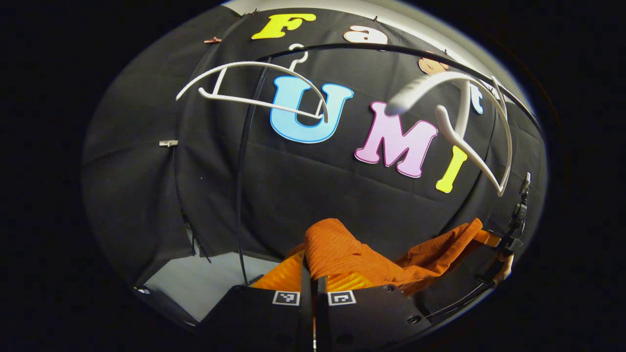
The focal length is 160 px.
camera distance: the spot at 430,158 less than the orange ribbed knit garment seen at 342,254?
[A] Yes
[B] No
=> B
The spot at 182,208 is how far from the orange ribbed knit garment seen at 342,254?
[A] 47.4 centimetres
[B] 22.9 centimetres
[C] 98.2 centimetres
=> C
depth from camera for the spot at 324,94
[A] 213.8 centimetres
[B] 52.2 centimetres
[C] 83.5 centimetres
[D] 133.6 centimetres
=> B
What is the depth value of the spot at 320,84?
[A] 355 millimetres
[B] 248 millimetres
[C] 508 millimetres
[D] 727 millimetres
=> C
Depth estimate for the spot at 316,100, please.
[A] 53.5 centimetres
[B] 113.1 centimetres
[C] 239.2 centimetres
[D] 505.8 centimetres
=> A
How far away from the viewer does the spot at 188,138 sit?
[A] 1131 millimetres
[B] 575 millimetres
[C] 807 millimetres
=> B
